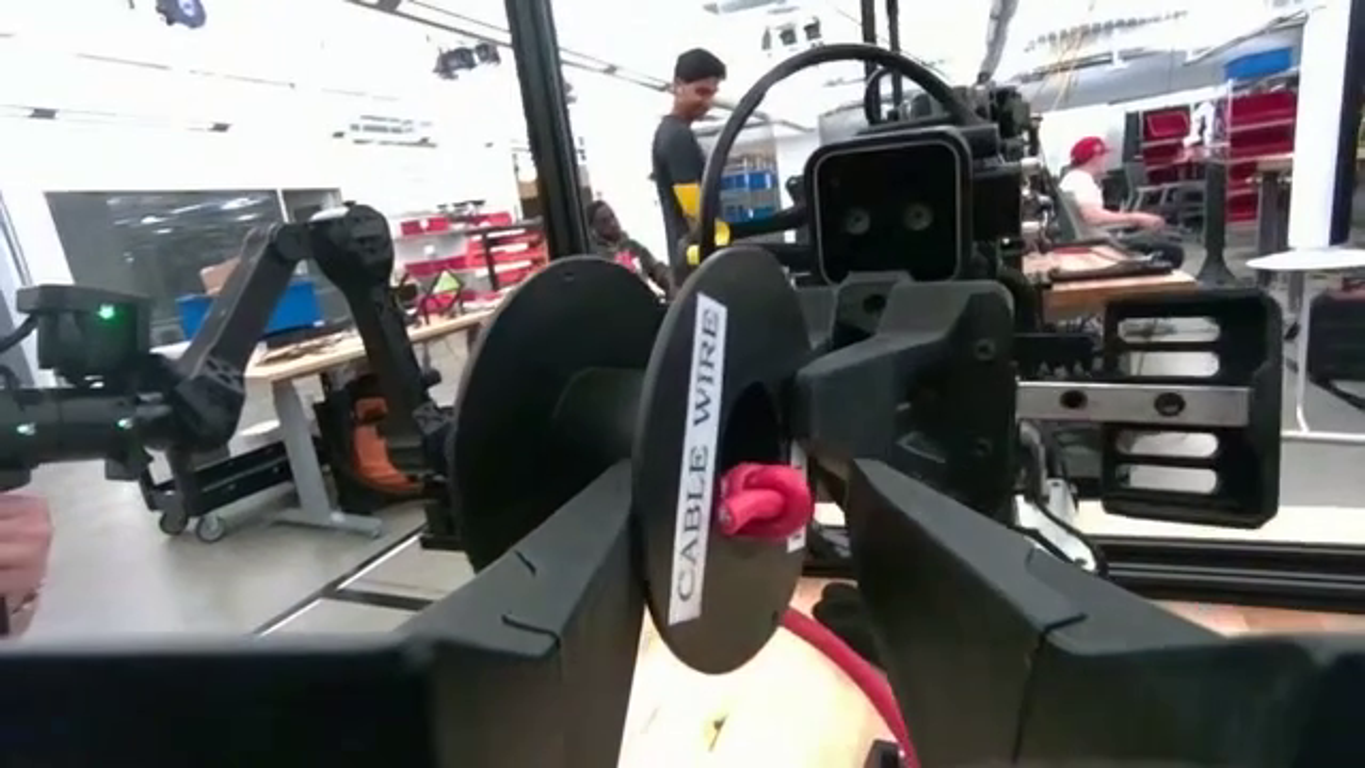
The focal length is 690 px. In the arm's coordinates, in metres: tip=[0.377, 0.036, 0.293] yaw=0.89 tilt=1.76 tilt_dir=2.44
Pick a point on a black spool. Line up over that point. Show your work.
Black spool: at (709, 478)
Going straight down, the gripper lands at: (746, 495)
Offset right in the image ≈ -0.006 m
Offset up in the image ≈ -0.007 m (measured in the arm's xy plane; from this camera angle, the point appears above the landing spot)
Image right, in the arm's axes = (cos(yaw), sin(yaw)) = (cos(0.89), sin(0.89)) = (0.629, 0.777)
Image up, in the arm's axes = (-sin(yaw), cos(yaw)) = (-0.777, 0.629)
Move = offset right · image right + offset up · image up = -0.006 · (0.629, 0.777) + (-0.007) · (-0.777, 0.629) = (0.002, -0.009) m
New position = tip + move = (0.377, 0.036) + (0.002, -0.009) = (0.379, 0.027) m
Distance to move = √(0.002² + (-0.009)²) = 0.009 m
Lined up already (within 0.02 m)? 0.009 < 0.02, so yes
